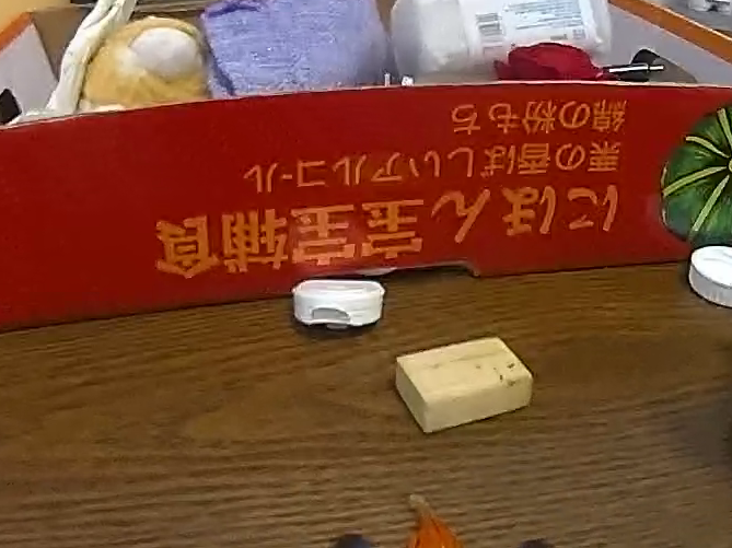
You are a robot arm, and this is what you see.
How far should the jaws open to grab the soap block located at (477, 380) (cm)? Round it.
Looks like 2 centimeters.
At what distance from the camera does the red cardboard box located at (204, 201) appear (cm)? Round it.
That's 23 centimeters.
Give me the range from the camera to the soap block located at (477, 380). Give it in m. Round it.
I'd say 0.21 meters.
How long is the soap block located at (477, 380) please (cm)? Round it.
My estimate is 3 centimeters.
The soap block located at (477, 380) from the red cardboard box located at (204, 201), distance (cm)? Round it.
Just about 10 centimeters.
